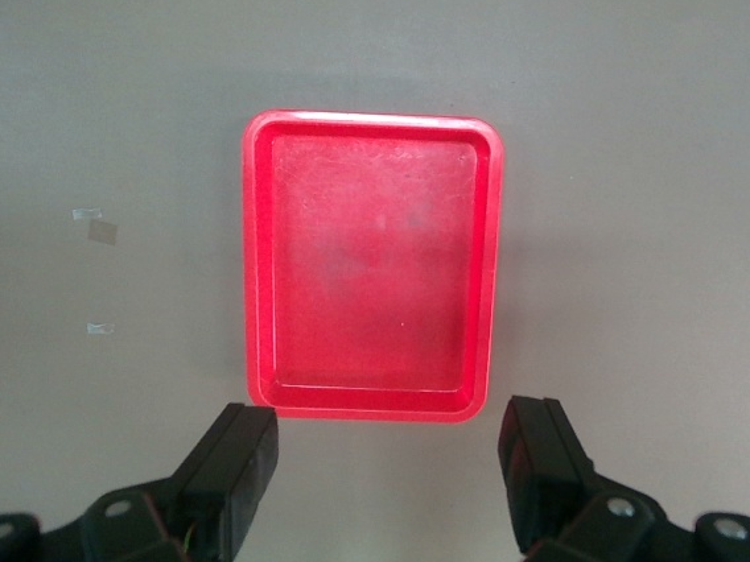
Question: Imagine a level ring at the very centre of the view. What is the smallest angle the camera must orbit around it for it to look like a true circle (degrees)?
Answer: 15 degrees

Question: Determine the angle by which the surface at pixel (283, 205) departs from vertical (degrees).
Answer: 90 degrees

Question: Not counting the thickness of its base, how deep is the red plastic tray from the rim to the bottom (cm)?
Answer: 3 centimetres

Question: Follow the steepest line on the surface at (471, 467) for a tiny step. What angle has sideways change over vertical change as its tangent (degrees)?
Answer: 90 degrees

